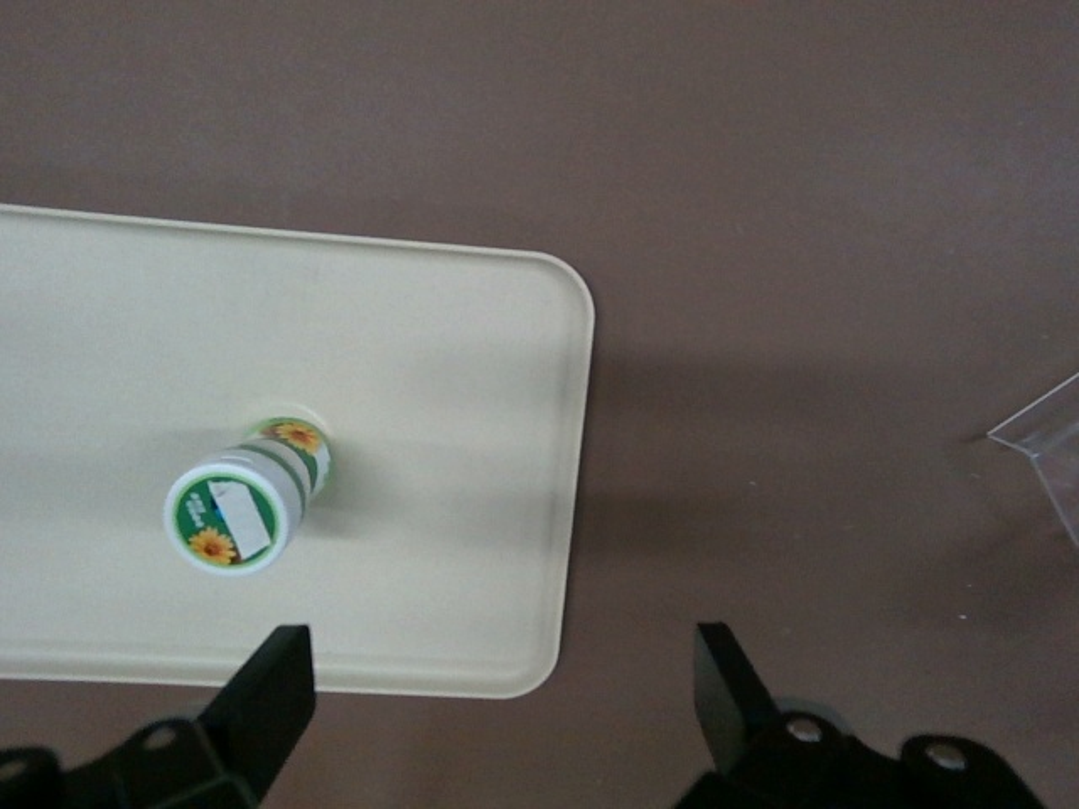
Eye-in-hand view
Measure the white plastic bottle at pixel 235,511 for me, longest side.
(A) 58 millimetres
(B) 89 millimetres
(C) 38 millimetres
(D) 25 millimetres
B
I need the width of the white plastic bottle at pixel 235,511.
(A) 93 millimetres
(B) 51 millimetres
B
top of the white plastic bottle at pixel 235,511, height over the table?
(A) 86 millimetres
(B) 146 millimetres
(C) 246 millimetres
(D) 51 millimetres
A
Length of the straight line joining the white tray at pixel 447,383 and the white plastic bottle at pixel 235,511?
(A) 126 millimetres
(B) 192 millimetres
A
